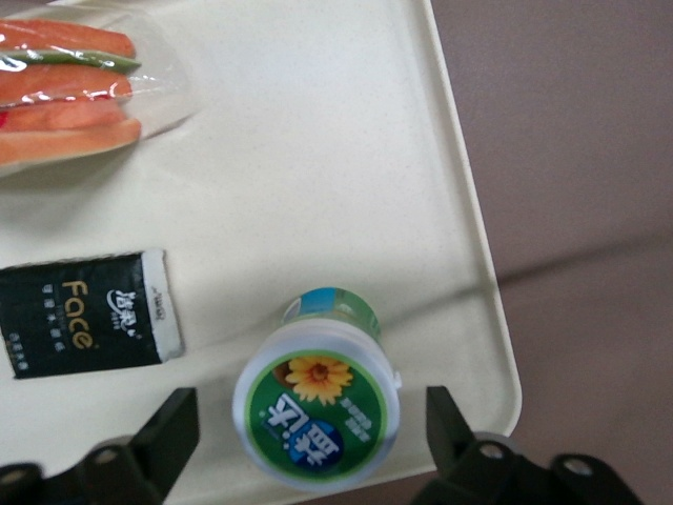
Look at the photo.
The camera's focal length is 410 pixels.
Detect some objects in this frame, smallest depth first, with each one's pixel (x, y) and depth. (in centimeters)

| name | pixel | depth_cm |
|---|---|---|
| plastic bag of carrots | [77, 81] | 16.7 |
| black tissue packet | [64, 317] | 18.5 |
| white plastic tray | [324, 145] | 19.9 |

